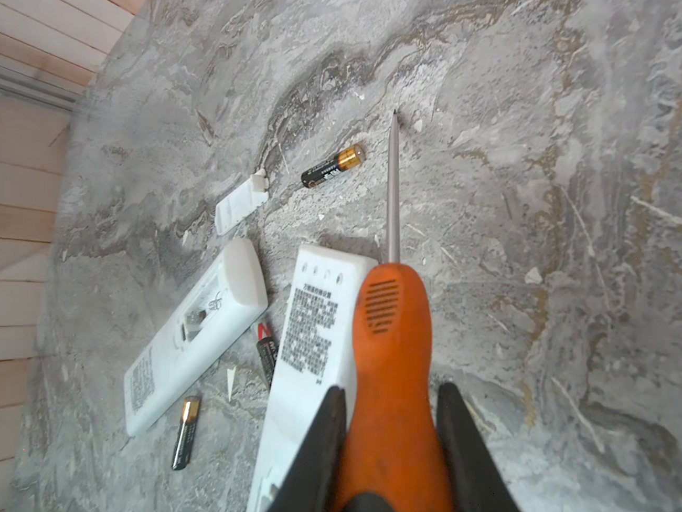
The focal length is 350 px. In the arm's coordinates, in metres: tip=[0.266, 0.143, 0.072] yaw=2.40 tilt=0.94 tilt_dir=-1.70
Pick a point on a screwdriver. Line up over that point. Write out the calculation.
Screwdriver: at (389, 331)
Spot straight below the gripper: (475, 370)
Gap right in the picture ≈ 0.011 m (as if seen from straight overhead; perspective puts the point's pixel left of the landing spot)
Gap up in the picture ≈ 0.019 m
Picture right, in the arm's axes = (cos(yaw), sin(yaw)) = (cos(2.40), sin(2.40)) = (-0.737, 0.675)
Picture up, in the arm's axes = (-sin(yaw), cos(yaw)) = (-0.675, -0.737)
Move = gap right × picture right + gap up × picture up = 0.011 × (-0.737, 0.675) + 0.019 × (-0.675, -0.737) = (-0.021, -0.007) m
Goal = tip + move = (0.266, 0.143) + (-0.021, -0.007) = (0.245, 0.136) m
Distance to move = √((-0.021)² + (-0.007)²) = 0.022 m
Lined up before the move (within 0.02 m)? 0.022 ≥ 0.02, so no
